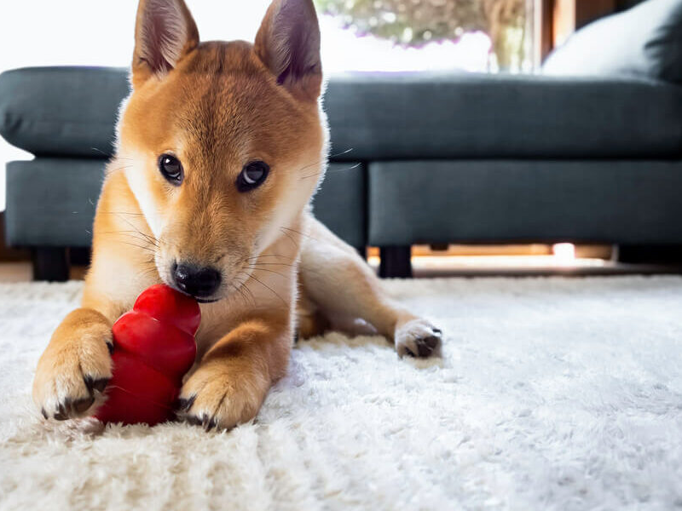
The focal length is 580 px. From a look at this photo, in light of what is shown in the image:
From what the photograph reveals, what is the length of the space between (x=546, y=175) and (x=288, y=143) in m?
1.72

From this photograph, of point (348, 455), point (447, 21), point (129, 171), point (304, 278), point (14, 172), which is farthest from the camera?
point (447, 21)

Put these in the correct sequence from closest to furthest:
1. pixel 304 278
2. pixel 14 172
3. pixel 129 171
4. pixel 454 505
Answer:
1. pixel 454 505
2. pixel 129 171
3. pixel 304 278
4. pixel 14 172

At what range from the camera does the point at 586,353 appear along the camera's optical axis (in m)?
1.19

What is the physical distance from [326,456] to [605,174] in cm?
220

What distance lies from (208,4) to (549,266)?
111 inches

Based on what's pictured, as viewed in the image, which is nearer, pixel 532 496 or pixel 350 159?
pixel 532 496

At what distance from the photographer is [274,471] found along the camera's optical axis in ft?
2.03

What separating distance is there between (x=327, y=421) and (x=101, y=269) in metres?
0.51

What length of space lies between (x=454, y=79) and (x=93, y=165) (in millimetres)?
1491

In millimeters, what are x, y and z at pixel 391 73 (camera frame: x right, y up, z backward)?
(212, 764, -2443)

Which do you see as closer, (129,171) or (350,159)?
(129,171)

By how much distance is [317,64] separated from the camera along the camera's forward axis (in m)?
1.11

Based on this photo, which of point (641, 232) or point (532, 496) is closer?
point (532, 496)

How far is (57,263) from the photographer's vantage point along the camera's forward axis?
7.82 feet

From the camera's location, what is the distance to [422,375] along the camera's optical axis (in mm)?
1027

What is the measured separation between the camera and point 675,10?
2503mm

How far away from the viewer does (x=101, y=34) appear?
12.4ft

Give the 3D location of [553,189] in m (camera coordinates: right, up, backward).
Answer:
(0.88, 0.27, -2.43)

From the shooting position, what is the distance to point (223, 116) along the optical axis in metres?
0.88

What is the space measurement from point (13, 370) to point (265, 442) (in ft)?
1.87

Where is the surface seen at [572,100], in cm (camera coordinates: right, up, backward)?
(96, 64, -243)

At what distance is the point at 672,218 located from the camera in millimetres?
2497
